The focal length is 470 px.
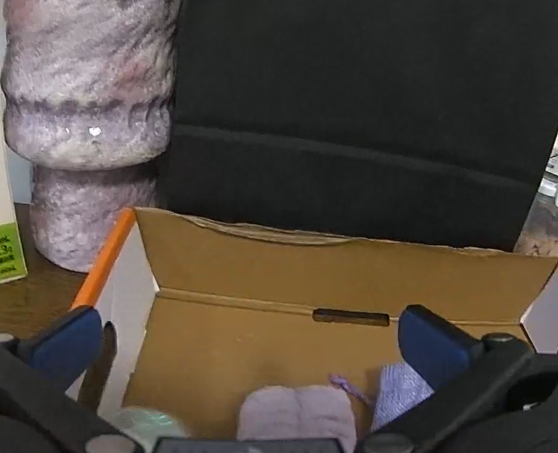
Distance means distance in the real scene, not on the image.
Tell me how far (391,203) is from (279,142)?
0.281ft

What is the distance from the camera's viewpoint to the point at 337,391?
22.9 centimetres

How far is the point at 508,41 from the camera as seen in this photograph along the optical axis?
0.251 meters

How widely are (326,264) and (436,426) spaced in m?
0.252

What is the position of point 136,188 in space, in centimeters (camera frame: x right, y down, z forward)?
(-9.9, -2.6, 31.8)

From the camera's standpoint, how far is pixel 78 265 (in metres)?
0.332

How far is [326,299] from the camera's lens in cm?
33.6

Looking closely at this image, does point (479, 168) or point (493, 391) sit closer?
point (493, 391)

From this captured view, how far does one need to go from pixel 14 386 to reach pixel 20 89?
240mm

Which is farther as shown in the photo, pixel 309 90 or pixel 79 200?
pixel 79 200

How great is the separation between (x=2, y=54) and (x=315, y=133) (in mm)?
209

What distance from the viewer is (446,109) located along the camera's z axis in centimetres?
27.8

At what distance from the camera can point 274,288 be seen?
0.330 meters

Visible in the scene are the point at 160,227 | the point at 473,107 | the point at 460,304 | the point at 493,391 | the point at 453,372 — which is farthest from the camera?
the point at 460,304

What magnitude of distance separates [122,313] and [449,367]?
0.664 ft

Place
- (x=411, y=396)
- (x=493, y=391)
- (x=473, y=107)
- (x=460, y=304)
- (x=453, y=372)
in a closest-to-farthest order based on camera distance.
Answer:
(x=493, y=391)
(x=453, y=372)
(x=411, y=396)
(x=473, y=107)
(x=460, y=304)

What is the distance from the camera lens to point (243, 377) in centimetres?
28.5

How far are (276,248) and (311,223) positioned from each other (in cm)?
2.8

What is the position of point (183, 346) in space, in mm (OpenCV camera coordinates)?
(-61, 79, 296)

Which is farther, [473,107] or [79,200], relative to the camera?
[79,200]

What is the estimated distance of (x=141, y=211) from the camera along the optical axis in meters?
0.297

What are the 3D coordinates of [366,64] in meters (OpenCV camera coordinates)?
(0.053, -0.095, 0.267)

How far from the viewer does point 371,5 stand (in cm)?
24.9
